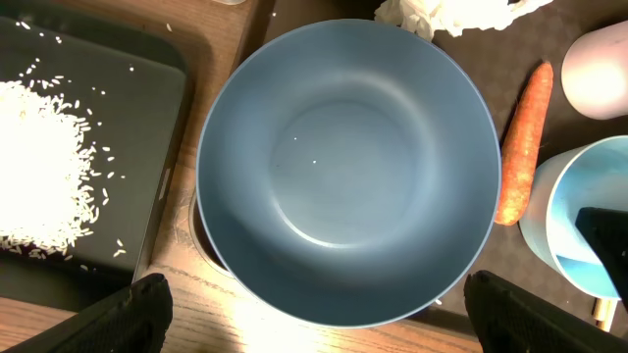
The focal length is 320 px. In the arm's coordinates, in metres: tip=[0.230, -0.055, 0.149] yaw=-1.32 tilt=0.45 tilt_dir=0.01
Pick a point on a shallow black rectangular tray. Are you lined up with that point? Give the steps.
Shallow black rectangular tray: pixel (140, 108)
Going straight down, the gripper lands at: (292, 215)
Offset right in the image ≈ -0.115 m
Offset up in the image ≈ 0.080 m
Image right, in the arm's axes = (cos(yaw), sin(yaw)) = (cos(-1.32), sin(-1.32)) = (0.248, -0.969)
Image up, in the arm's axes = (-sin(yaw), cos(yaw)) = (0.969, 0.248)
Move = offset right × image right + offset up × image up = -0.115 × (0.248, -0.969) + 0.080 × (0.969, 0.248) = (0.049, 0.131) m
Target = tip + move = (0.230, -0.055) + (0.049, 0.131) = (0.279, 0.076) m
Distance to move = √(0.049² + 0.131²) = 0.140 m
Lined up (within 0.02 m)? 0.140 ≥ 0.02, so no
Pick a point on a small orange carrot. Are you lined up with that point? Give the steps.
Small orange carrot: pixel (520, 151)
Going straight down, the gripper lands at: (292, 215)
Offset right in the image ≈ 0.173 m
Offset up in the image ≈ 0.053 m
Image right, in the arm's axes = (cos(yaw), sin(yaw)) = (cos(-1.32), sin(-1.32)) = (0.248, -0.969)
Image up, in the arm's axes = (-sin(yaw), cos(yaw)) = (0.969, 0.248)
Move = offset right × image right + offset up × image up = 0.173 × (0.248, -0.969) + 0.053 × (0.969, 0.248) = (0.094, -0.154) m
Target = tip + move = (0.230, -0.055) + (0.094, -0.154) = (0.324, -0.209) m
Distance to move = √(0.094² + (-0.154)²) = 0.180 m
Lined up (within 0.02 m)? 0.180 ≥ 0.02, so no
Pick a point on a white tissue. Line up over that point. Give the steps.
White tissue: pixel (424, 16)
Going straight down, the gripper lands at: (292, 215)
Offset right in the image ≈ 0.095 m
Offset up in the image ≈ 0.151 m
Image right, in the arm's axes = (cos(yaw), sin(yaw)) = (cos(-1.32), sin(-1.32)) = (0.248, -0.969)
Image up, in the arm's axes = (-sin(yaw), cos(yaw)) = (0.969, 0.248)
Move = offset right × image right + offset up × image up = 0.095 × (0.248, -0.969) + 0.151 × (0.969, 0.248) = (0.170, -0.055) m
Target = tip + move = (0.230, -0.055) + (0.170, -0.055) = (0.400, -0.110) m
Distance to move = √(0.170² + (-0.055)²) = 0.179 m
Already lined up (within 0.02 m)? 0.179 ≥ 0.02, so no
